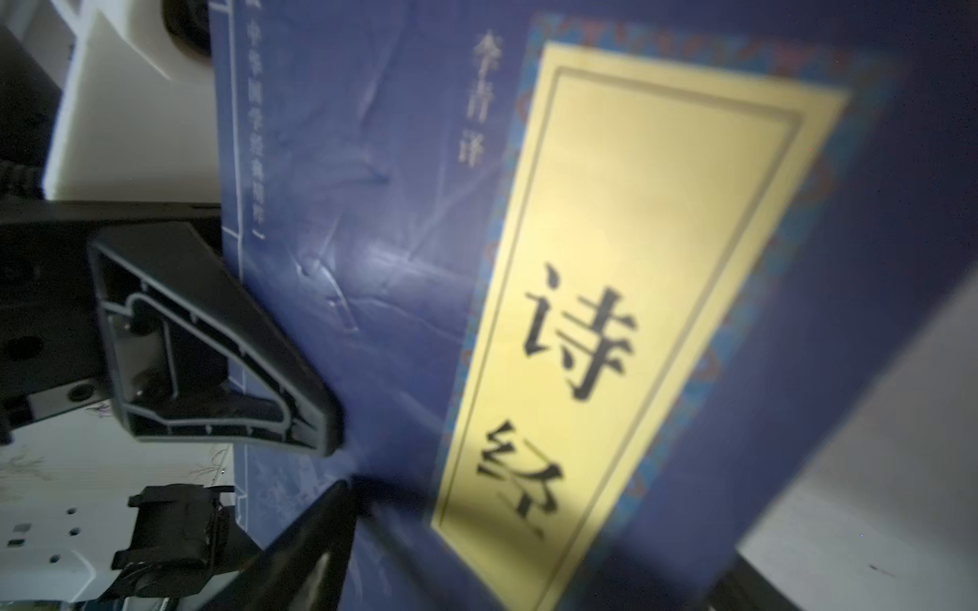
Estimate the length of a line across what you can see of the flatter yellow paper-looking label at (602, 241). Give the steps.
Real span ≈ 9.6 cm
Endpoints: (439, 533), (700, 67)
Span in pixels = sqrt((700 - 439)^2 + (533 - 67)^2) = 534 px
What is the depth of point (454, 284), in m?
0.062
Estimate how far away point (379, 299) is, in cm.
7.2
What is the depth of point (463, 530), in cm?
7.9
